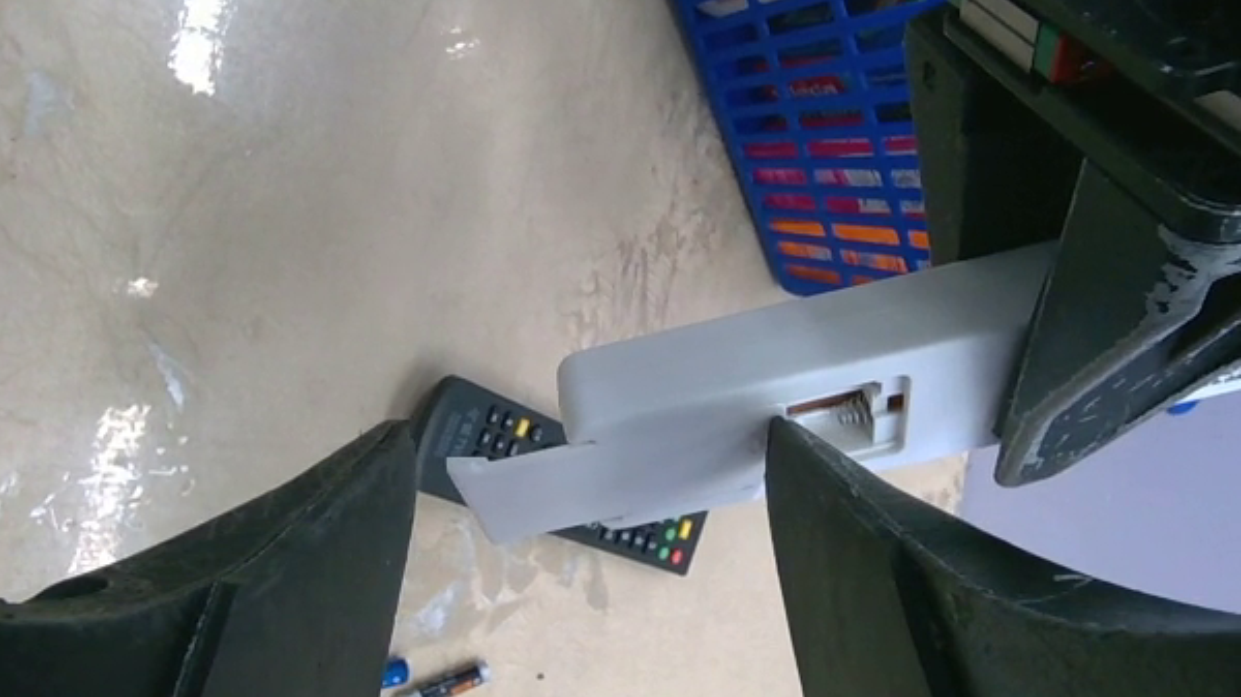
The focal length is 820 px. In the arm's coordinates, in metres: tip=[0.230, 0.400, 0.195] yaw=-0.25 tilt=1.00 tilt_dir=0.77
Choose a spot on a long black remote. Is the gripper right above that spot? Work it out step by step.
Long black remote: at (462, 418)
Where the gripper would land: (588, 435)
Offset right in the image ≈ 0.067 m (measured parallel to the ground, though from here the point appears left of the landing spot)
Offset up in the image ≈ -0.027 m (measured parallel to the ground, though from here the point appears above the landing spot)
Image right, in the arm's axes = (cos(yaw), sin(yaw)) = (cos(-0.25), sin(-0.25)) = (0.969, -0.247)
Image up, in the arm's axes = (-sin(yaw), cos(yaw)) = (0.247, 0.969)
Move = offset right × image right + offset up × image up = 0.067 × (0.969, -0.247) + (-0.027) × (0.247, 0.969) = (0.058, -0.043) m
New position = tip + move = (0.230, 0.400) + (0.058, -0.043) = (0.288, 0.357) m
Distance to move = √(0.058² + (-0.043)²) = 0.072 m
Lined up (within 0.02 m)? 0.072 ≥ 0.02, so no
